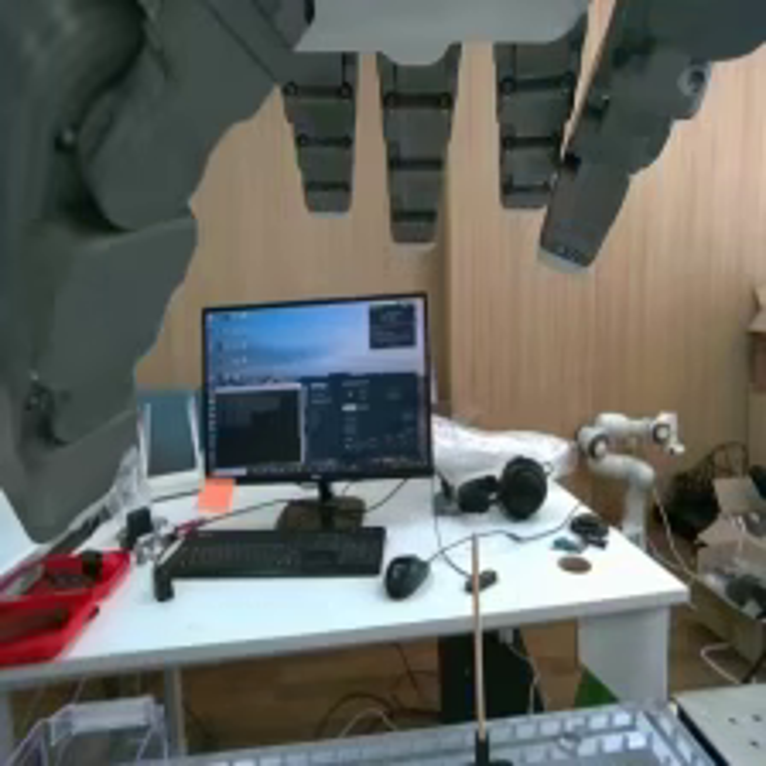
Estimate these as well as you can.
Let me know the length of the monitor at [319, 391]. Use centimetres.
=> 54.0 cm
